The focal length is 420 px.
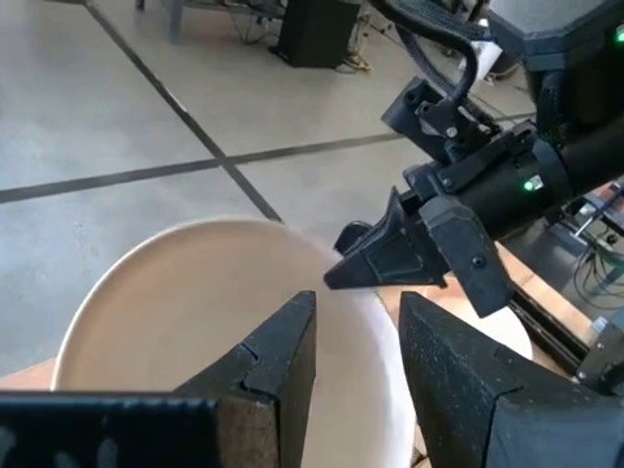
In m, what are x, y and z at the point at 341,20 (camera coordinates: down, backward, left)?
(-1.866, -3.665, -0.257)

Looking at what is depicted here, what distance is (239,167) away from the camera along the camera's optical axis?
7.594 ft

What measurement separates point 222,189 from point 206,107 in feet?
2.656

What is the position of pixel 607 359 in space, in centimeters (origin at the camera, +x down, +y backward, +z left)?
(20.6, -66.8, -48.6)

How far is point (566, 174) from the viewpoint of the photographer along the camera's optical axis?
0.222 meters

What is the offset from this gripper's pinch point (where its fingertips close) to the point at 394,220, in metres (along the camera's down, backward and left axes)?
(-0.028, -0.145, -0.037)

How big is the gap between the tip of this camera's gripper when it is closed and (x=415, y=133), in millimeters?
156

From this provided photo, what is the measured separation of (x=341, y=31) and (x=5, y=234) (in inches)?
124.87

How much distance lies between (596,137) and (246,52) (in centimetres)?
368.1

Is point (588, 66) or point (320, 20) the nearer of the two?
point (588, 66)

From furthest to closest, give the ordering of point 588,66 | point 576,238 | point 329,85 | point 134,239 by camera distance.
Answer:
point 329,85 → point 576,238 → point 134,239 → point 588,66

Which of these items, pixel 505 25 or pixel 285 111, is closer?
pixel 505 25

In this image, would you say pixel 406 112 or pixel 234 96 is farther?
pixel 234 96

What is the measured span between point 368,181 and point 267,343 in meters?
2.654

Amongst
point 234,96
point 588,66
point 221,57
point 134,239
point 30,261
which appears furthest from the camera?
point 221,57

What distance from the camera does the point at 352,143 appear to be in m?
2.986

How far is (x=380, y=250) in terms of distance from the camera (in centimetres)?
25.9

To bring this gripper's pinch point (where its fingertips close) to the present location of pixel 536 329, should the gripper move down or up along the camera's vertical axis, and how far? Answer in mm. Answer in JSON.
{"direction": "down", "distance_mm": 140}

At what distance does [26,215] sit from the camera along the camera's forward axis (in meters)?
1.620

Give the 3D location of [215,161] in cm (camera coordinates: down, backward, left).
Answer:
(-38.7, -228.3, 51.9)

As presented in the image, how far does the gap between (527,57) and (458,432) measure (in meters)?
0.185

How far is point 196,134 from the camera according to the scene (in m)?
2.415

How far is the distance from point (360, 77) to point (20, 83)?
280.3 centimetres

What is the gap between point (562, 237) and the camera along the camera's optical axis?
7.992 feet

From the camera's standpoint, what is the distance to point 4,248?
1483 mm

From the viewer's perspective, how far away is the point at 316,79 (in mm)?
3610

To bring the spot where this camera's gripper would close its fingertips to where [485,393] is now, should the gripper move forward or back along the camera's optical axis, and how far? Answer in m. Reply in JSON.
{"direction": "back", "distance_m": 0.047}
